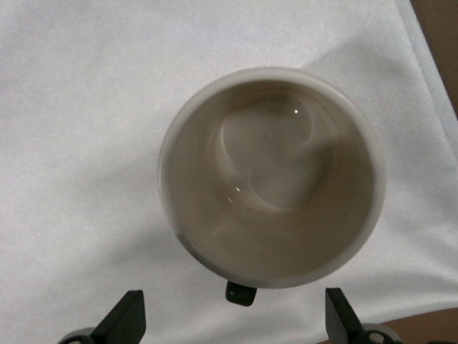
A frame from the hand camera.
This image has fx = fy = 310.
How much space is there between your fingertips and the white mug @ column 272, row 164? Roughly is fine. Tell me briefly. Answer: Around 3 inches to the white mug @ column 272, row 164.
How much space is there between your fingertips and the white cloth @ column 101, row 65? Roughly is fine. Tell me briefly. Answer: Around 7 inches to the white cloth @ column 101, row 65.
